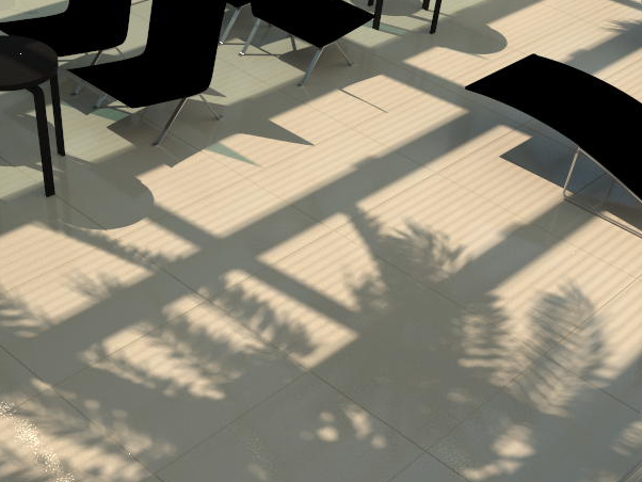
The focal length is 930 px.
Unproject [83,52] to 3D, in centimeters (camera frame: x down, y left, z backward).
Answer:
(-136, 177, -731)

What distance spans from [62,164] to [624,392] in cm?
398

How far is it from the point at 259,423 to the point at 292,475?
384mm

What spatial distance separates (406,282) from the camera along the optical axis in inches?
233

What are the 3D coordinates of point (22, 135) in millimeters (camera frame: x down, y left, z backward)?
(-729, 2119, -6850)

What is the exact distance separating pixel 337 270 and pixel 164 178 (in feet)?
4.84

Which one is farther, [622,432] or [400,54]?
[400,54]

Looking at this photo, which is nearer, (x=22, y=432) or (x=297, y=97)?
(x=22, y=432)

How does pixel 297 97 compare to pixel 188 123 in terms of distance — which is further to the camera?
pixel 297 97

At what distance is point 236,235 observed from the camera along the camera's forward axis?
6.13 meters

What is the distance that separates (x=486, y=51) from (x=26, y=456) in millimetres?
5940

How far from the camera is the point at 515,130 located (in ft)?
25.2

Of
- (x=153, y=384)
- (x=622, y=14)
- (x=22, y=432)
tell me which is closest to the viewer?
(x=22, y=432)

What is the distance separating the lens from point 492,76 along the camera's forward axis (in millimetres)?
7367

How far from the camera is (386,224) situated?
6.42m

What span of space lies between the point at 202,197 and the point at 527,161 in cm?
251

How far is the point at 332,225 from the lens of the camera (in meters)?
6.33

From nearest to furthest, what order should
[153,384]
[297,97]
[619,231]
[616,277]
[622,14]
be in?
[153,384], [616,277], [619,231], [297,97], [622,14]

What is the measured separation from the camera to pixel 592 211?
6.80m

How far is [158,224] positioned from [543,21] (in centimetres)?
500

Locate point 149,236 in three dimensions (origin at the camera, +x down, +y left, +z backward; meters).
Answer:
(-0.03, 1.09, -6.02)

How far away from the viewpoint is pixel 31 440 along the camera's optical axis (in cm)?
448

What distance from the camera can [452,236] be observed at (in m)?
6.39
